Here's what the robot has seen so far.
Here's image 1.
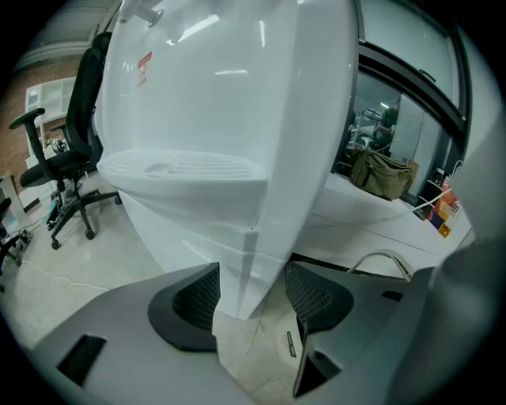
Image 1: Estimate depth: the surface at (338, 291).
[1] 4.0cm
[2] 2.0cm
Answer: [1]
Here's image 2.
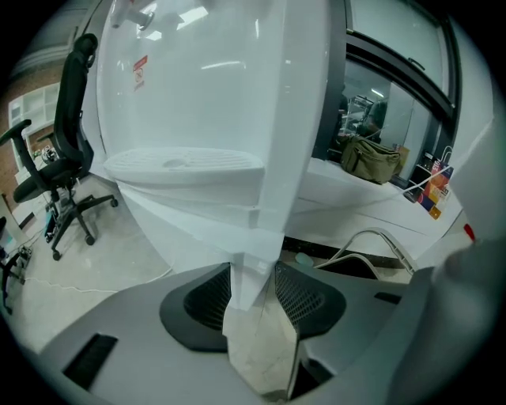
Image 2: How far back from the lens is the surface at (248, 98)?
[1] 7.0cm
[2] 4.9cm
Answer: [1]
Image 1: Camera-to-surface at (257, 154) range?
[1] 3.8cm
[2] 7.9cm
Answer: [2]
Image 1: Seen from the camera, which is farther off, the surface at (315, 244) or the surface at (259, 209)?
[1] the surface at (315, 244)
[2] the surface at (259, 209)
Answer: [1]
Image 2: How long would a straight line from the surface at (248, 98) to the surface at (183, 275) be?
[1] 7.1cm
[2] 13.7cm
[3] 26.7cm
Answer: [2]
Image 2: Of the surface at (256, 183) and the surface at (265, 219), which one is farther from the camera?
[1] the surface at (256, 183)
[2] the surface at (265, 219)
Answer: [2]
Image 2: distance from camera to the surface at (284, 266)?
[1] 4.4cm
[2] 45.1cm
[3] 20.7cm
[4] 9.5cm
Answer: [4]
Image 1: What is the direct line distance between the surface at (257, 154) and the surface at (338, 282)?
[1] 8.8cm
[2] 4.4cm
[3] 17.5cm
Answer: [1]
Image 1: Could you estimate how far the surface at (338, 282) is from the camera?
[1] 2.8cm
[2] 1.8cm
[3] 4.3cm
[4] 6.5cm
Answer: [3]
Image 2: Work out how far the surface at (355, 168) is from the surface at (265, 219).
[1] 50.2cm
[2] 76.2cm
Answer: [1]
